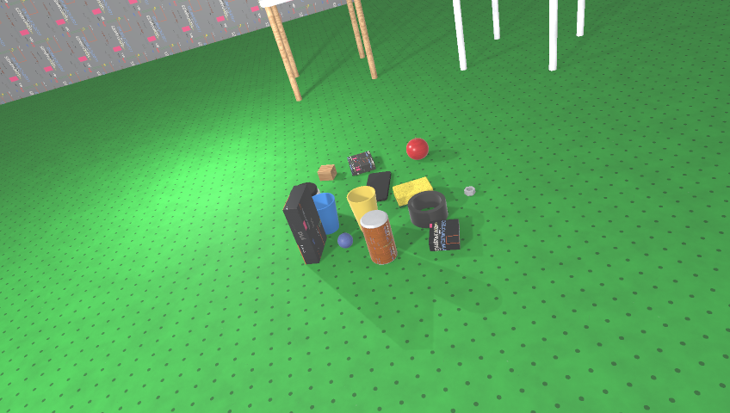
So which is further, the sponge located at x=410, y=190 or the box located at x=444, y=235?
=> The sponge.
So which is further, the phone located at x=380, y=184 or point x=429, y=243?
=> The phone located at x=380, y=184.
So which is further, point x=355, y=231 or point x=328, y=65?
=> Point x=328, y=65.
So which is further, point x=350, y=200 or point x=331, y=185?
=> Point x=331, y=185.
